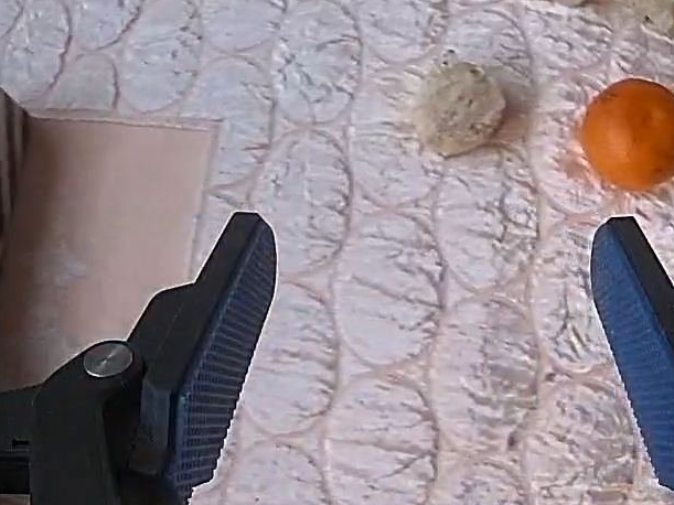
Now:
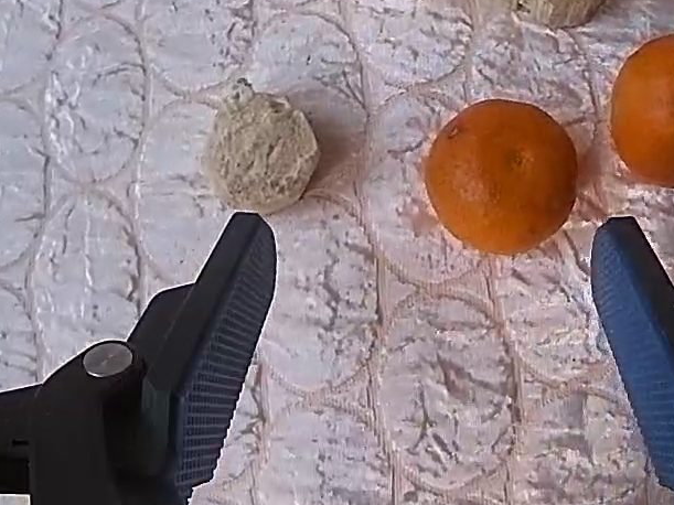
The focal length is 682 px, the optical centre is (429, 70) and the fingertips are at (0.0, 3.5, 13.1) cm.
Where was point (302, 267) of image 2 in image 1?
[482, 194]
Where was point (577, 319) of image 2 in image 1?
out of view
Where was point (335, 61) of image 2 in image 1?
[511, 47]
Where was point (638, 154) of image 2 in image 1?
out of view
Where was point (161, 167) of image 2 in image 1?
[372, 115]
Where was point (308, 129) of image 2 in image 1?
[497, 90]
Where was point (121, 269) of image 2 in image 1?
[336, 190]
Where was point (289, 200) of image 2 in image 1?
[479, 142]
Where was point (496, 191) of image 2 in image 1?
[635, 139]
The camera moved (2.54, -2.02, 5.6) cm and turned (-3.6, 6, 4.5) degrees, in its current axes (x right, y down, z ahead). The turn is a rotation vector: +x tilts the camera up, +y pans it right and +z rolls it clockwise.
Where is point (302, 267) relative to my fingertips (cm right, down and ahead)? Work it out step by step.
In image 1: (482, 194)
Lens distortion: small
With the camera's turn undone = (482, 194) rotated by (3.6, -6, -4.5) degrees = (418, 148)
Disparity in y = 148 - 267 = -119 px
Pixels from centre = 148 - 70 = 78 px
Depth = (focal length × move down - pixels from centre × move ahead) / disparity = (682 × (-2.02) - 78 × 5.6) / (-119) = (-1377.64 - 436.8) / (-119) = -1814.44 / (-119) = 15.2 cm
Right of the camera ≈ -3.0 cm
Down from the camera ≈ 4.6 cm
From the fingertips = (right, down, depth) - fingertips = (-3.0, 4.6, 15.2) - (0.0, 3.5, 13.1) = (-3.0, 1.1, 2.1) cm
Between the fingers? no
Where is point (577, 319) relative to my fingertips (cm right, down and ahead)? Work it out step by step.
In image 1: out of view, so can't triangulate
Depth by eye ≈ 14.4 cm
Right of the camera ≈ 3.3 cm
Down from the camera ≈ 5.6 cm
From the fingertips = (right, down, depth) - fingertips = (3.3, 5.6, 14.4) - (0.0, 3.5, 13.1) = (3.3, 2.1, 1.3) cm
Between the fingers? no
